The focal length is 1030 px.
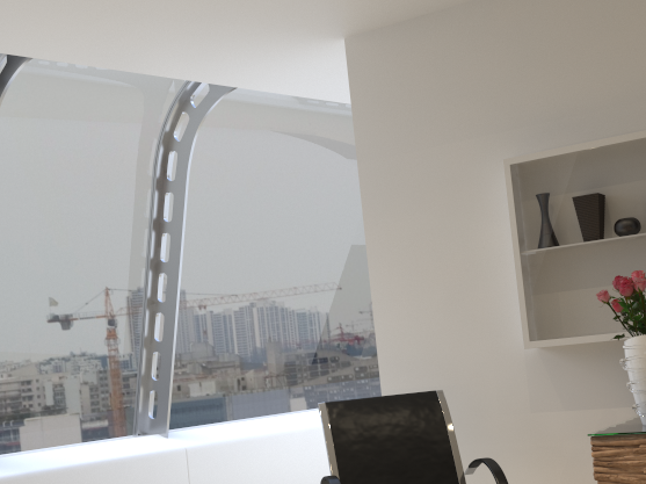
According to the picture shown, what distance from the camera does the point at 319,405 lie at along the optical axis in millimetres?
4957

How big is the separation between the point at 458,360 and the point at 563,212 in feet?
3.13

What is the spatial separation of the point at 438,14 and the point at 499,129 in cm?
71

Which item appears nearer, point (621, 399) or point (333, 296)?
point (621, 399)

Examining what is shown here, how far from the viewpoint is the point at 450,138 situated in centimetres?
539

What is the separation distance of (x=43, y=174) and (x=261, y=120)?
73.0 inches

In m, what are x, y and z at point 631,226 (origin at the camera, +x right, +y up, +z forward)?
(1.39, 0.06, 4.72)

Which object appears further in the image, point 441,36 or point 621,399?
point 441,36

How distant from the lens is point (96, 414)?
7.40 meters

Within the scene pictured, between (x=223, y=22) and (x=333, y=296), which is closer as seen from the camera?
(x=223, y=22)

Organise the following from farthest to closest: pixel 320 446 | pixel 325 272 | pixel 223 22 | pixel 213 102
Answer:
pixel 325 272
pixel 320 446
pixel 213 102
pixel 223 22

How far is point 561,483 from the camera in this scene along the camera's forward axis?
4990mm

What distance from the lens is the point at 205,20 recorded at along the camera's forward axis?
5.20 metres

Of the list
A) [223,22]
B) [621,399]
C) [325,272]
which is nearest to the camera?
[621,399]

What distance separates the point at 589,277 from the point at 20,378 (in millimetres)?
3989

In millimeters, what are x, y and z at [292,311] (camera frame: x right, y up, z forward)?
(-256, -591, 8687)

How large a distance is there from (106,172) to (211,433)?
2.12 meters

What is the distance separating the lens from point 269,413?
866cm

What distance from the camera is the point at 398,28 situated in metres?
5.58

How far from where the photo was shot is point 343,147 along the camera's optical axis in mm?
8775

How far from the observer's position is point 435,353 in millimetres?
5375

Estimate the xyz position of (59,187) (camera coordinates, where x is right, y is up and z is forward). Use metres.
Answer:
(-1.78, 0.37, 6.95)

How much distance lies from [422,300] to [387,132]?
3.01 ft
